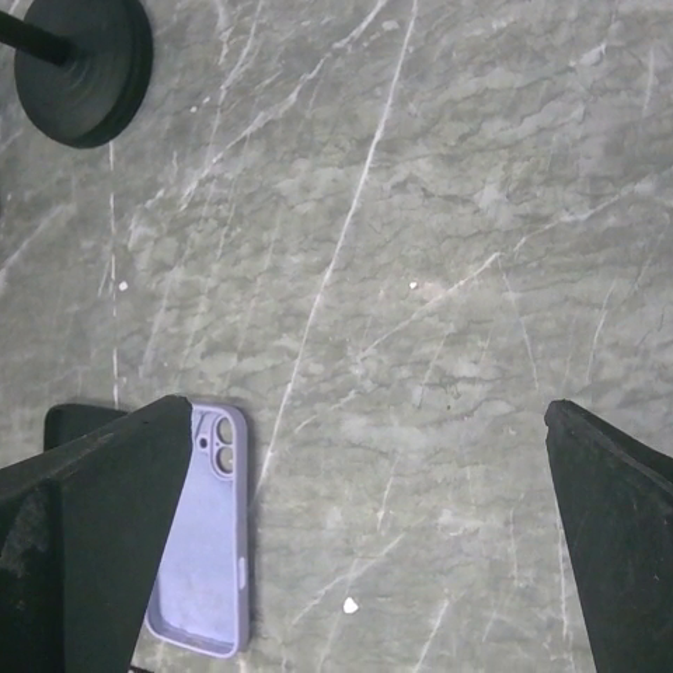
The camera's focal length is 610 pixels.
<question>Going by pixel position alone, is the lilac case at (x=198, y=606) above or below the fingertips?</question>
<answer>below</answer>
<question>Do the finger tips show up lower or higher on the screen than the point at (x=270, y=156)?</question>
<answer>lower</answer>
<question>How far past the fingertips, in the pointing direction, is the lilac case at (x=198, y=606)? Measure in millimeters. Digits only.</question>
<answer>31</answer>
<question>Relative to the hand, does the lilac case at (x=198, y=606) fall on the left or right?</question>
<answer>left</answer>
